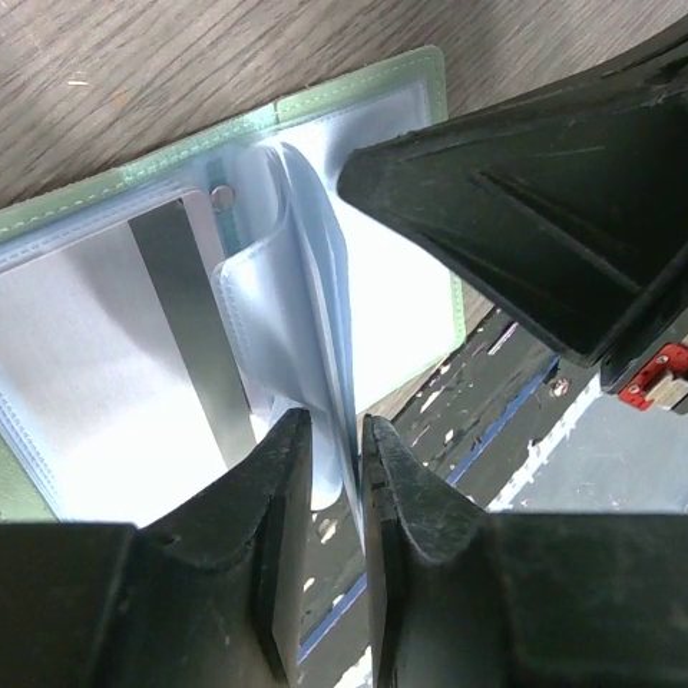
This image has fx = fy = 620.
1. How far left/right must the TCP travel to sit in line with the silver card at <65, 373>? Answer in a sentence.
My estimate is 6.4 centimetres to the left.
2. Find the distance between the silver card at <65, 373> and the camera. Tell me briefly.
About 14.7 centimetres from the camera.
